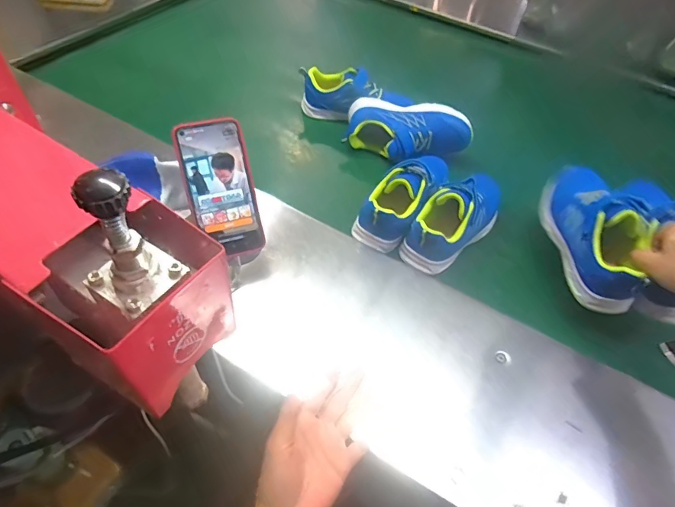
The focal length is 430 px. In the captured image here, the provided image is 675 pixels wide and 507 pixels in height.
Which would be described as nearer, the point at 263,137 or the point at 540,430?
the point at 540,430

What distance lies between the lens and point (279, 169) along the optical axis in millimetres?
753

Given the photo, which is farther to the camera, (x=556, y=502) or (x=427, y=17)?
(x=427, y=17)

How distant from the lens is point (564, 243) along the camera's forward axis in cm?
56.6

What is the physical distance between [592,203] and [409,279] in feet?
0.836

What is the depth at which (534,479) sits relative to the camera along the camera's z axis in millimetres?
434

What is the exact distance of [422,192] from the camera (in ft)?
1.979

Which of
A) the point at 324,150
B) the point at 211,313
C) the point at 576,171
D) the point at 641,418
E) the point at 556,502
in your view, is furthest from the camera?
the point at 324,150

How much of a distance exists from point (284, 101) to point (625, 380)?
71.8 cm

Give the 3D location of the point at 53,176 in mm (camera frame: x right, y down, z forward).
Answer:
(-156, -42, 233)

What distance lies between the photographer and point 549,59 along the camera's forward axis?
100.4 centimetres

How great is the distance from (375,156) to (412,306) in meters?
0.303

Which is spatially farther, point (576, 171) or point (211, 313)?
point (576, 171)

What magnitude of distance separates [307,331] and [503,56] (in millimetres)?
942

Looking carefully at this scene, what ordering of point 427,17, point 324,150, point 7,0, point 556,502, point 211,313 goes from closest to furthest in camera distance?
point 211,313 → point 556,502 → point 324,150 → point 427,17 → point 7,0

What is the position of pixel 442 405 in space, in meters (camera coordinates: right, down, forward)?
(0.122, 0.176, 0.494)

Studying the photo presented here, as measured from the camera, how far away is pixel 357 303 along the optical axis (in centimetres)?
56.3

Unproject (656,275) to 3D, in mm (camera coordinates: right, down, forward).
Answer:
(342, 23, 458)

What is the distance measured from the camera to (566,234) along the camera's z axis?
56.1 cm

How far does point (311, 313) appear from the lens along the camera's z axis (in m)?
0.557

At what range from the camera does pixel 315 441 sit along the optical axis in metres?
0.418

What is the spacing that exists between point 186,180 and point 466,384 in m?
0.404

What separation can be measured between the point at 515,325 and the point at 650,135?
2.492 feet
